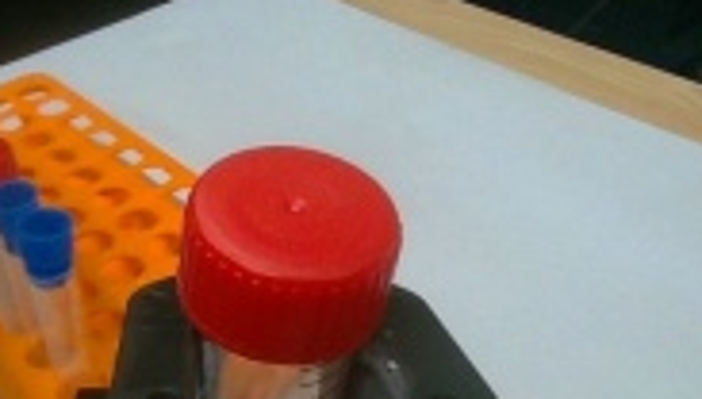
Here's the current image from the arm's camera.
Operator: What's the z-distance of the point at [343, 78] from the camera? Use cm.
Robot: 54.4
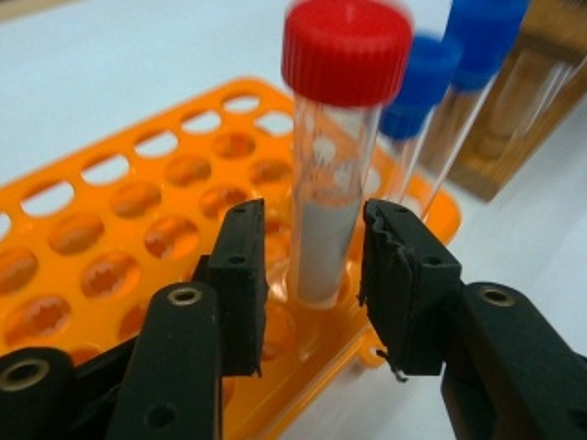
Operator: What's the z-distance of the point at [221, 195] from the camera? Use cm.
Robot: 14.7
